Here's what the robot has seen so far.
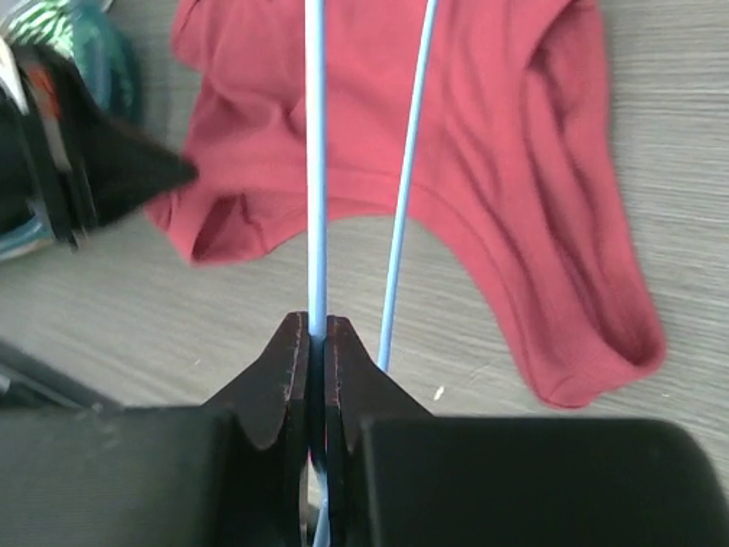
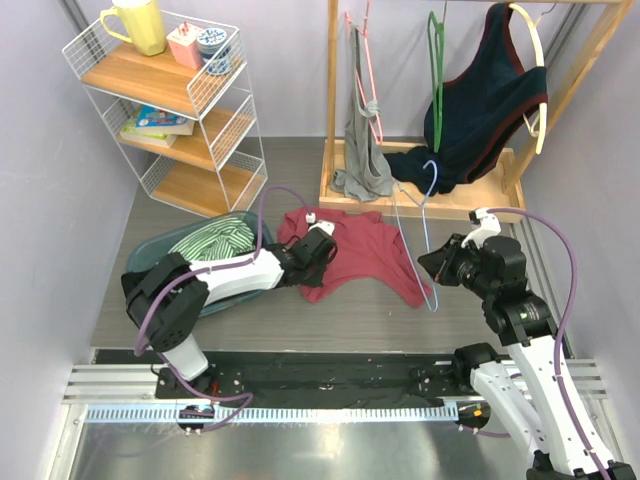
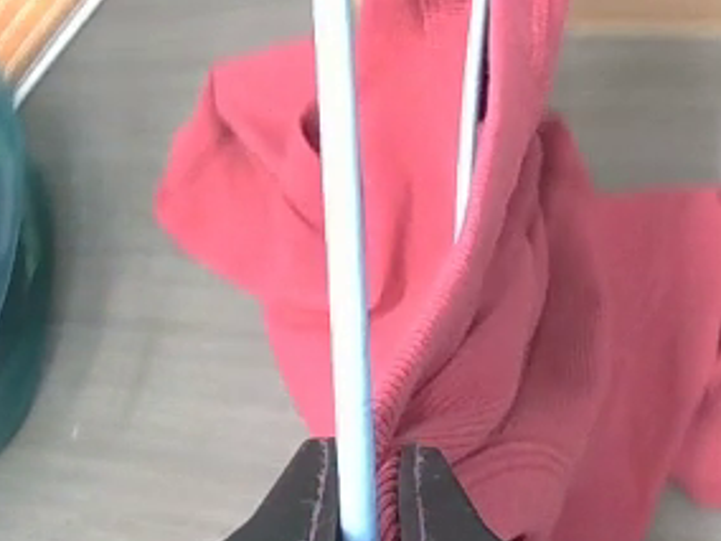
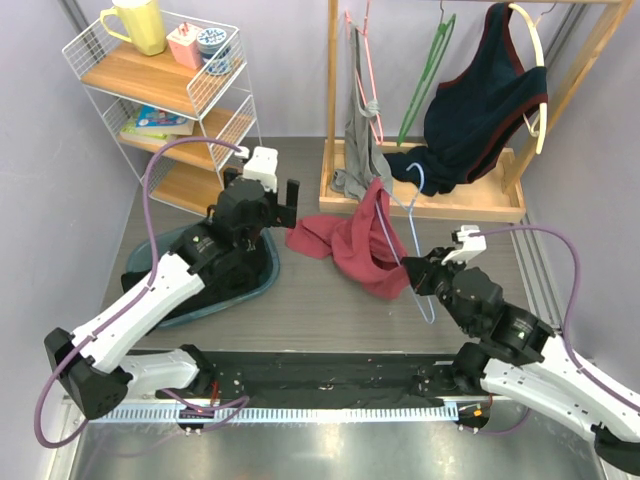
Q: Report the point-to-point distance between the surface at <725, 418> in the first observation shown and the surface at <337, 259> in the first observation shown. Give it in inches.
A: 9.0 in
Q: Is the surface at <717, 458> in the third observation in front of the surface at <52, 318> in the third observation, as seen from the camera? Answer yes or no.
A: Yes
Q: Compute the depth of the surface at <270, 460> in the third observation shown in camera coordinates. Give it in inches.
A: 16.6 in
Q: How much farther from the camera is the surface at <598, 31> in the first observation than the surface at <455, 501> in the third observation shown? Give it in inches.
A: 6.9 in
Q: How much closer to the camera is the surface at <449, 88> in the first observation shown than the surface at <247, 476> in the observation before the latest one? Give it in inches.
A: 3.4 in
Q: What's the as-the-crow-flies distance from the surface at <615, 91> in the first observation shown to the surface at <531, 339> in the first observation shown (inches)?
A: 5.6 in
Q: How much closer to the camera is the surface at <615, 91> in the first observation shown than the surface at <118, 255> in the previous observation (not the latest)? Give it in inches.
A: 8.0 in
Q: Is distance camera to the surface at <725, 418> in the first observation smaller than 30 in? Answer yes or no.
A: Yes
